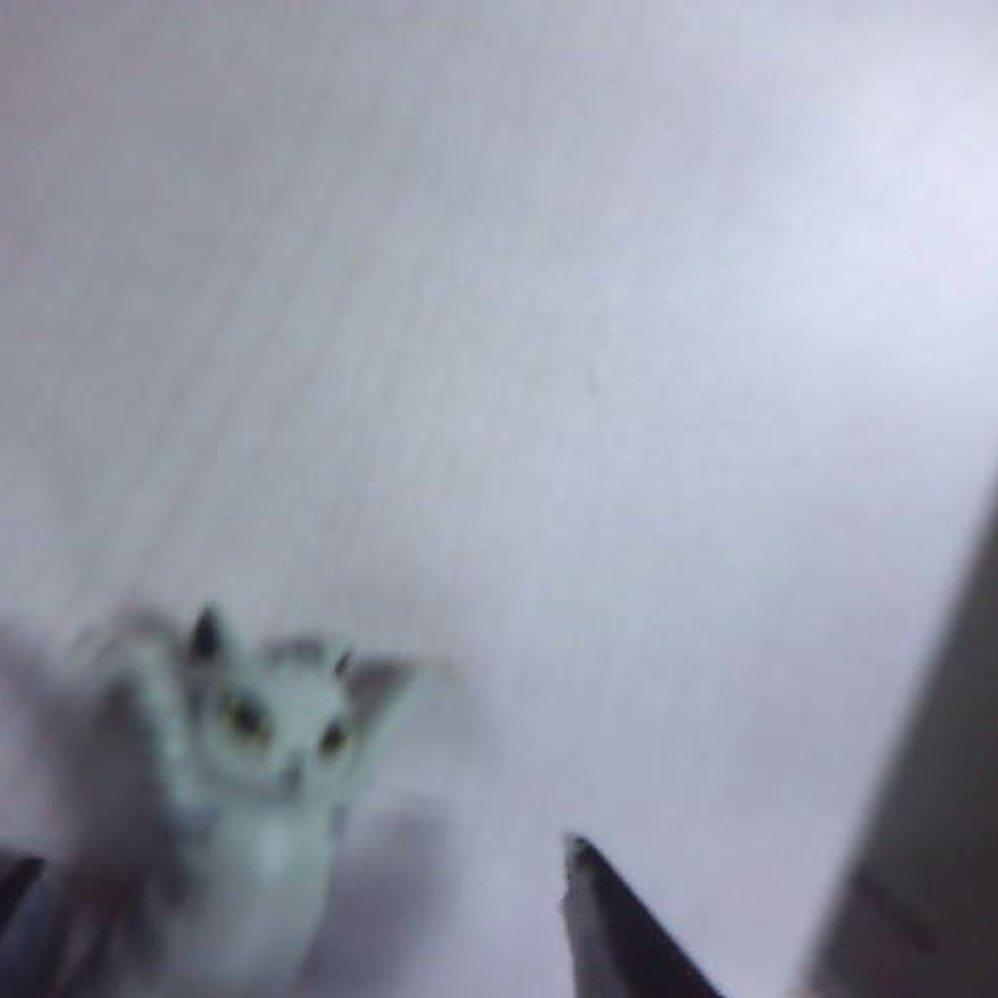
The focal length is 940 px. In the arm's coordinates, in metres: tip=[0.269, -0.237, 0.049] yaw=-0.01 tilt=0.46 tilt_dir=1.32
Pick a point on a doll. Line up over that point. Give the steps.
Doll: pixel (250, 801)
Going straight down, the gripper lands at: (308, 852)
Gap right in the picture ≈ -0.006 m
Gap up in the picture ≈ 0.006 m
Picture right, in the arm's axes = (cos(yaw), sin(yaw)) = (cos(-0.01), sin(-0.01)) = (1.000, -0.010)
Picture up, in the arm's axes = (-sin(yaw), cos(yaw)) = (0.010, 1.000)
Move = gap right × picture right + gap up × picture up = -0.006 × (1.000, -0.010) + 0.006 × (0.010, 1.000) = (-0.006, 0.006) m
Target = tip + move = (0.269, -0.237) + (-0.006, 0.006) = (0.263, -0.231) m
Distance to move = √((-0.006)² + 0.006²) = 0.008 m
Lined up to begin with (within 0.02 m)? 0.008 < 0.02, so yes
